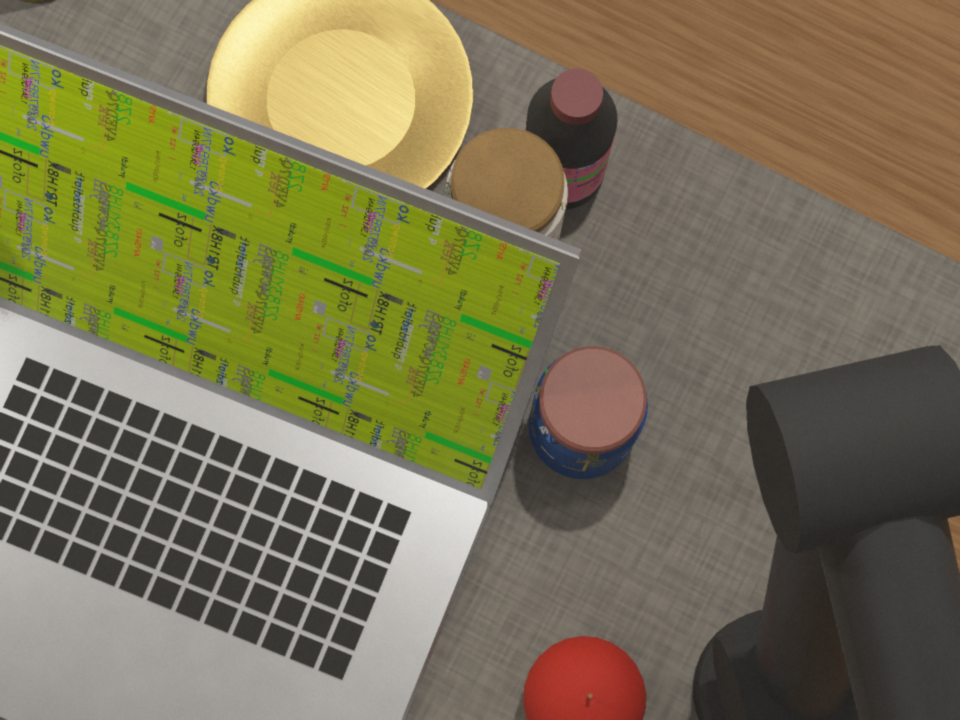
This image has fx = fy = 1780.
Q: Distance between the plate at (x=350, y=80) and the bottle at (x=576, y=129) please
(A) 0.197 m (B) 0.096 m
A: A
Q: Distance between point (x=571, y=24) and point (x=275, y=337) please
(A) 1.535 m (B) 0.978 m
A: B
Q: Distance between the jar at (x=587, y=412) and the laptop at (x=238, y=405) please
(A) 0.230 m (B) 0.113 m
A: A
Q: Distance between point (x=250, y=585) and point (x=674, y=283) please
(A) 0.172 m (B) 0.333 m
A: B
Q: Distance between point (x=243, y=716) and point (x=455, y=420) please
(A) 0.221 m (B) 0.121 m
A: A
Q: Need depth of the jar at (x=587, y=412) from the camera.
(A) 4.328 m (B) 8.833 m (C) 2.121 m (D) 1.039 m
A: D
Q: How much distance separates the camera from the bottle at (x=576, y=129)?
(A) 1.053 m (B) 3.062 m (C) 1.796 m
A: A
